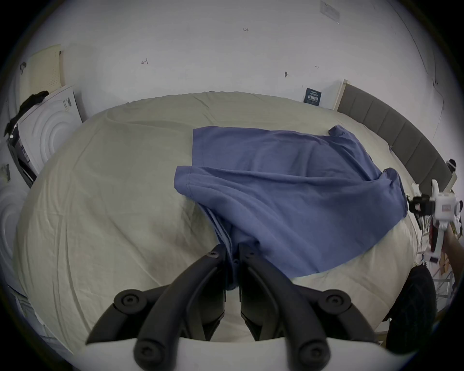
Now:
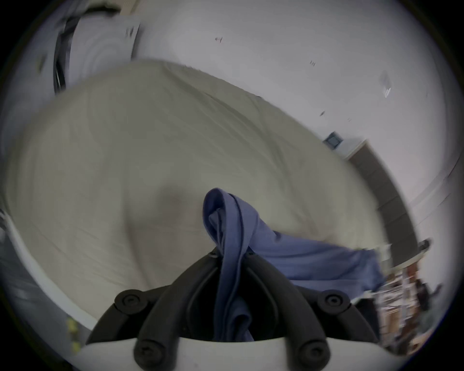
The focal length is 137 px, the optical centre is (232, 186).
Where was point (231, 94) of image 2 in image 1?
[172, 105]
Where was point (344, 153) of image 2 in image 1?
[330, 104]
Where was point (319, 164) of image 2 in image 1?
[302, 127]
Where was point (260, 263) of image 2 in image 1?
on the gripper
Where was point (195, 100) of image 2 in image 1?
[124, 135]
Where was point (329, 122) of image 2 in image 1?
[297, 80]
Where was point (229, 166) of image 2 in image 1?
[147, 199]
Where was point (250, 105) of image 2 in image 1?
[194, 105]
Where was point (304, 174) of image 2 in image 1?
[279, 151]
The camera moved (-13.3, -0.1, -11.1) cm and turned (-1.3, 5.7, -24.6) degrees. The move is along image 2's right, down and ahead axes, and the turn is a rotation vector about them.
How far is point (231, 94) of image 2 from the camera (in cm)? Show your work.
In image 1: (172, 105)
Lens distortion: too large to triangulate
Depth by eye ~ 58.7 cm
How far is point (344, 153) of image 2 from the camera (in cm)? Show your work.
In image 1: (330, 104)
Lens distortion: too large to triangulate
Depth by eye ~ 113.9 cm
